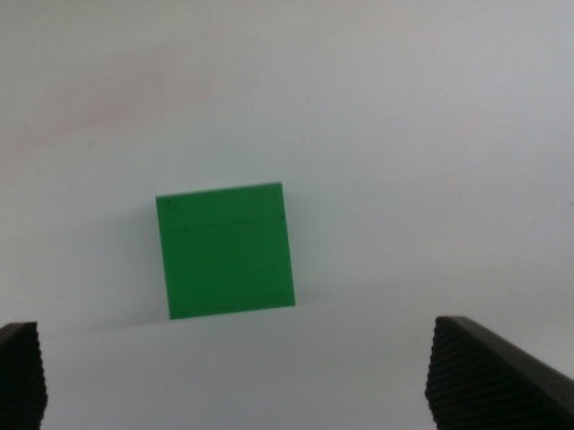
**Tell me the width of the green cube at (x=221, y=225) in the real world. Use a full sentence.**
The width of the green cube at (x=221, y=225) is 2.0 in.

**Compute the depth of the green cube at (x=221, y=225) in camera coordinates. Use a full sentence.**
The z-distance from the camera to the green cube at (x=221, y=225) is 8.5 in.

